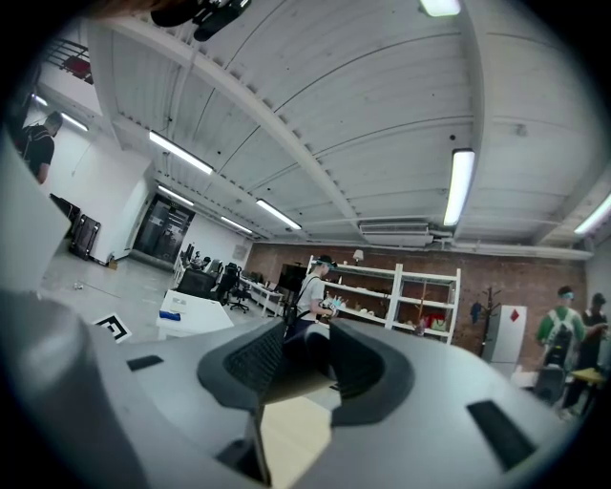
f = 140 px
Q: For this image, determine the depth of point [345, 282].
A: Somewhere near 134.4 in.
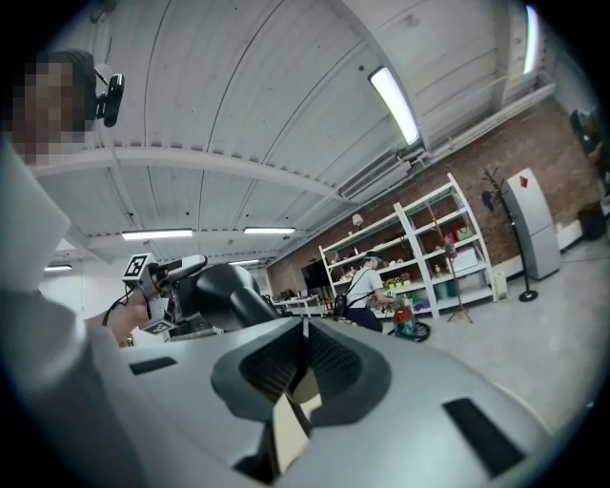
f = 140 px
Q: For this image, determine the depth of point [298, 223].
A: Somewhere near 148.0 in.
